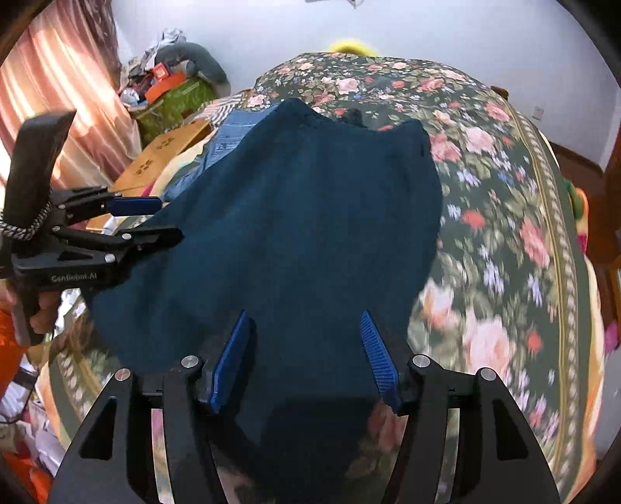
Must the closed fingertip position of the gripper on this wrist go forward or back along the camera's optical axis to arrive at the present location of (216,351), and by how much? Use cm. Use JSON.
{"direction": "back", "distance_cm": 5.2}

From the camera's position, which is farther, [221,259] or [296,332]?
[221,259]

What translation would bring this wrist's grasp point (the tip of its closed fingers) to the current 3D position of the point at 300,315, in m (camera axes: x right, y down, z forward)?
(-0.004, -0.002, 0.012)

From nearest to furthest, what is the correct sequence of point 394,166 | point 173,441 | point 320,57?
1. point 173,441
2. point 394,166
3. point 320,57

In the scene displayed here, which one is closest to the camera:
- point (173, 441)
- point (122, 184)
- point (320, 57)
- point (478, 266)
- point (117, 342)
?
point (173, 441)

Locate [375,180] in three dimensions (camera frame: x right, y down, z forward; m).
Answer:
(0.056, -0.062, 0.178)

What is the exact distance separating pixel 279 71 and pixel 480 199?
0.677 meters

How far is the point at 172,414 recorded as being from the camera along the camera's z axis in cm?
4.7

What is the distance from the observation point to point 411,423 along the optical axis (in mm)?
48

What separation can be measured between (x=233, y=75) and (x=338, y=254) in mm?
1788

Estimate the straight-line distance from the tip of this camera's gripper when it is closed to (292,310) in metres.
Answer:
0.017

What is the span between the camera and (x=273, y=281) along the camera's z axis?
0.152 metres

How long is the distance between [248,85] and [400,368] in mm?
1846

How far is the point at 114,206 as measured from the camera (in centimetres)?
16.4

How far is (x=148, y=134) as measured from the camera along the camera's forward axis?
1.297 meters

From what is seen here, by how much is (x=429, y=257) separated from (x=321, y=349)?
105mm

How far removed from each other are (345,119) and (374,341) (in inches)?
12.43

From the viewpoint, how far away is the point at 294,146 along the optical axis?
8.38 inches

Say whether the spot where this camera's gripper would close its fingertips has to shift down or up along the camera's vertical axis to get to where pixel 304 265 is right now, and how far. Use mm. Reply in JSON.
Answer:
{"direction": "up", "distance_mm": 32}

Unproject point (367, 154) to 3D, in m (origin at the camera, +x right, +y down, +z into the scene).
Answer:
(0.055, -0.091, 0.191)

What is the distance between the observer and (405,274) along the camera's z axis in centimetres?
15.5

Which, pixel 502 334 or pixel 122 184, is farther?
pixel 122 184

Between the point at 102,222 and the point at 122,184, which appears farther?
the point at 122,184

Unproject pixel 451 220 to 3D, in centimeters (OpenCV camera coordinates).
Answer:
(13.3, -3.4, 18.6)

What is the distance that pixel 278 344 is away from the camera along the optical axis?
0.132 metres

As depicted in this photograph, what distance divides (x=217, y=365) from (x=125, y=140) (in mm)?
1873

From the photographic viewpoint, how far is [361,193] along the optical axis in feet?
0.575
